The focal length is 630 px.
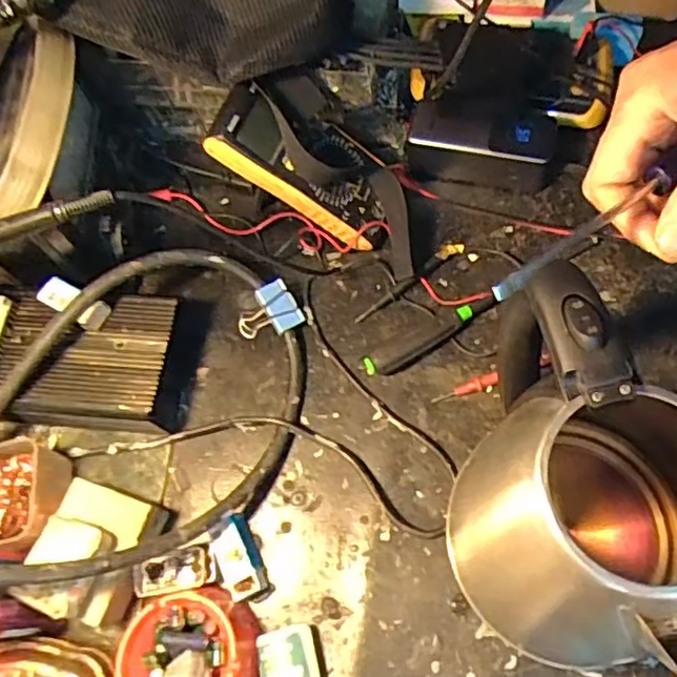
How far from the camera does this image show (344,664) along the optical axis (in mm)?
453

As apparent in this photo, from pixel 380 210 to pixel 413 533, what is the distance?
27.4cm

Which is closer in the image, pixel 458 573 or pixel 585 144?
pixel 458 573

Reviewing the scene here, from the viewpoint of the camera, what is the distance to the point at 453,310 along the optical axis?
1.744 ft

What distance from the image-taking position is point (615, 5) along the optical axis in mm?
626

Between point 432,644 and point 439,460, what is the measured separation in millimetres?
126

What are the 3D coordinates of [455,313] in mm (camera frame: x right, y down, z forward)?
(99, -21, 524)

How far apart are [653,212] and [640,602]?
173 mm

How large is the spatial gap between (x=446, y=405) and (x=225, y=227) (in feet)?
0.87

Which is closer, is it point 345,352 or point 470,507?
point 470,507

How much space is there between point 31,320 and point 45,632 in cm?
22.9

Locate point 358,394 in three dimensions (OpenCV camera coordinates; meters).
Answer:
(0.018, 0.046, 0.527)

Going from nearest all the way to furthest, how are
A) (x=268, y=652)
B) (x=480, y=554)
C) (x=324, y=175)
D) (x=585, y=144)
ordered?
(x=480, y=554), (x=268, y=652), (x=324, y=175), (x=585, y=144)

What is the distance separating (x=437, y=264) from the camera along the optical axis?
0.56m

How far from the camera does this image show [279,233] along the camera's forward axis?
0.59 meters

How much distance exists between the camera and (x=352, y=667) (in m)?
0.45

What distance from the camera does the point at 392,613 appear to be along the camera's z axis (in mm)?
462

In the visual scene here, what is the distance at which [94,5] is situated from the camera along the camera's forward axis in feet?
1.40

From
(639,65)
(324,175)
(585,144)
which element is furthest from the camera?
(585,144)

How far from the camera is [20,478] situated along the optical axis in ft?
1.57

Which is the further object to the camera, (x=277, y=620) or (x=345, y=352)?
(x=345, y=352)

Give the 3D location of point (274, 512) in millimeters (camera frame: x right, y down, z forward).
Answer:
(-48, 133, 501)

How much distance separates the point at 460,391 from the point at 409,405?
4.4 cm
